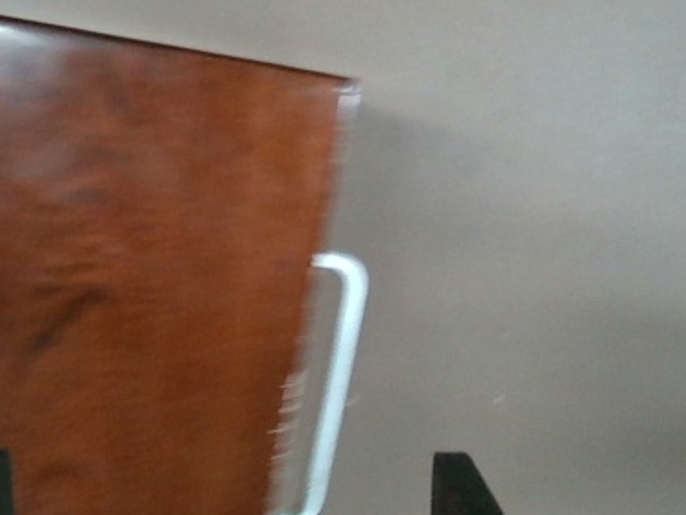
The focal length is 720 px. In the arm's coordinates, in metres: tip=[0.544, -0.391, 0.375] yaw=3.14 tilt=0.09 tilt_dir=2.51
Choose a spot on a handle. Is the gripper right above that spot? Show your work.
Handle: pixel (331, 394)
Going straight down, the gripper lands at: (218, 302)
Gap right in the image ≈ 0.087 m
Gap up in the image ≈ -0.135 m
Image right, in the arm's axes = (cos(yaw), sin(yaw)) = (cos(3.14), sin(3.14)) = (-1.000, 0.002)
Image up, in the arm's axes = (-sin(yaw), cos(yaw)) = (-0.002, -1.000)
Move = gap right × image right + gap up × image up = 0.087 × (-1.000, 0.002) + (-0.135) × (-0.002, -1.000) = (-0.087, 0.135) m
Target = tip + move = (0.544, -0.391) + (-0.087, 0.135) = (0.457, -0.256) m
Length of the move = √((-0.087)² + 0.135²) = 0.161 m
Lined up (within 0.02 m)? 0.161 ≥ 0.02, so no
